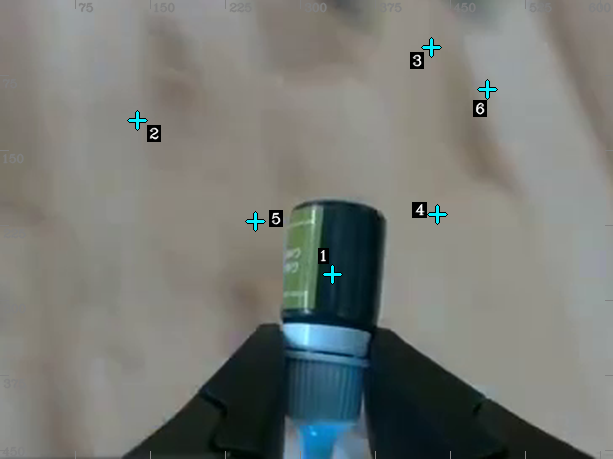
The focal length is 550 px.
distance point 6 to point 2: 6 inches
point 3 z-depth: 10 inches
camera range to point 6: 10 inches
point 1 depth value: 4 inches
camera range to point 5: 9 inches
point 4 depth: 9 inches
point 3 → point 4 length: 3 inches
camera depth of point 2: 10 inches
